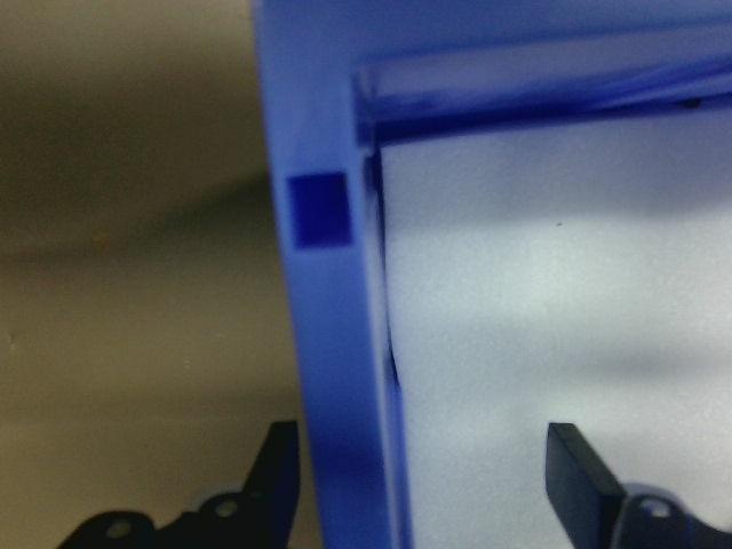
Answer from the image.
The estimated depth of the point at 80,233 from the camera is 21 cm.
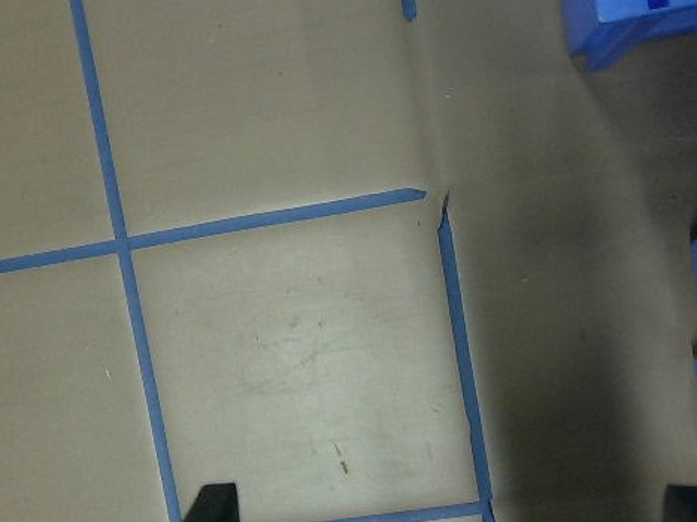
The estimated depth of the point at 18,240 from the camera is 54 cm.
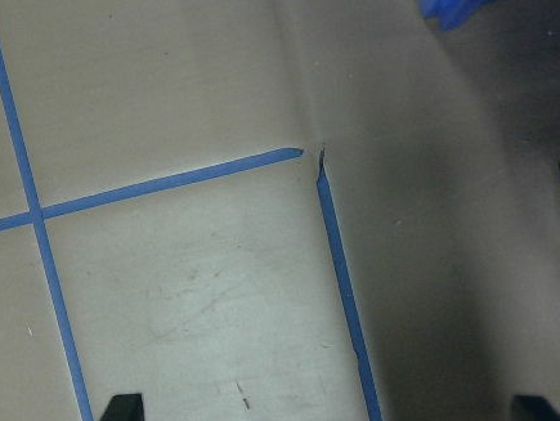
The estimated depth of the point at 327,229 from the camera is 48 cm.
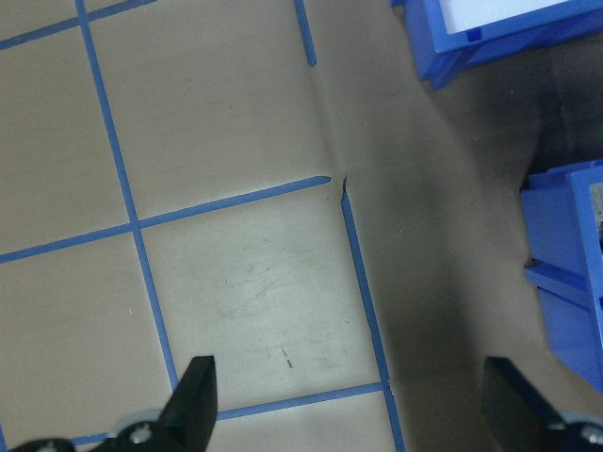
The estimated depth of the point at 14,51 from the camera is 50 cm.
